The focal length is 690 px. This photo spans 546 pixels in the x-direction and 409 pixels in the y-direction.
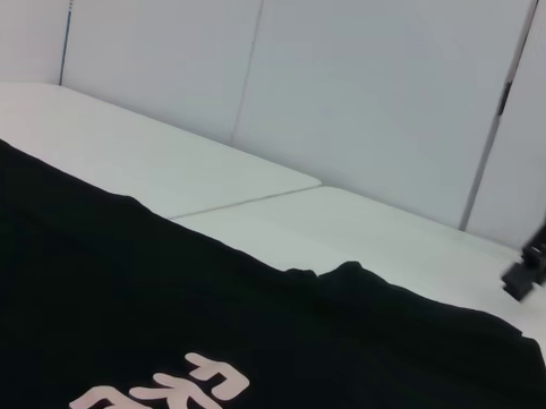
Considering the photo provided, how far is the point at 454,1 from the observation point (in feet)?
2.85

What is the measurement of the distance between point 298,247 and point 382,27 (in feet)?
1.24

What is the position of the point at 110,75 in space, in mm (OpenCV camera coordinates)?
(-274, -218, 1152)

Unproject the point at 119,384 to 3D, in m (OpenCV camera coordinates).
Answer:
(-0.086, 0.101, 0.389)

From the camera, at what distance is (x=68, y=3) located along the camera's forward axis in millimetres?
1155

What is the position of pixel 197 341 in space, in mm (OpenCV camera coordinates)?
(-50, 91, 457)

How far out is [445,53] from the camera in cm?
88.5

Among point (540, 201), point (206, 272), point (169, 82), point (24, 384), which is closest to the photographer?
point (24, 384)

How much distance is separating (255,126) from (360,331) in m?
0.56

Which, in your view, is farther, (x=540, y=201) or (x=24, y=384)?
(x=540, y=201)

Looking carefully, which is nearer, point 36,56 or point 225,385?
point 225,385

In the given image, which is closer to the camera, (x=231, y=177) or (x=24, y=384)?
(x=24, y=384)

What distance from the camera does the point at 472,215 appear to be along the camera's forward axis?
2.954 feet

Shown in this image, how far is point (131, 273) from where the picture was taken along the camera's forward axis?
0.53 metres

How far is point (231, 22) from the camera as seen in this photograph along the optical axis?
40.43 inches

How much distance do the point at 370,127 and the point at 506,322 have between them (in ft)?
1.37

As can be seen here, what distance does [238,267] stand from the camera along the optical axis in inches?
23.13

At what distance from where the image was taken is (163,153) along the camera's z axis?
92.9cm

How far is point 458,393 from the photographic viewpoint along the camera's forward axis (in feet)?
1.55

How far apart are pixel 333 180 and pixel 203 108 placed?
0.803 ft

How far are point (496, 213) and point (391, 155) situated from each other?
0.506ft

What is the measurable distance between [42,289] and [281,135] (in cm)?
59.1

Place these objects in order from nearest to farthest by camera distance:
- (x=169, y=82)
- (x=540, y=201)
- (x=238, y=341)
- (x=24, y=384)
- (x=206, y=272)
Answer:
(x=24, y=384) → (x=238, y=341) → (x=206, y=272) → (x=540, y=201) → (x=169, y=82)
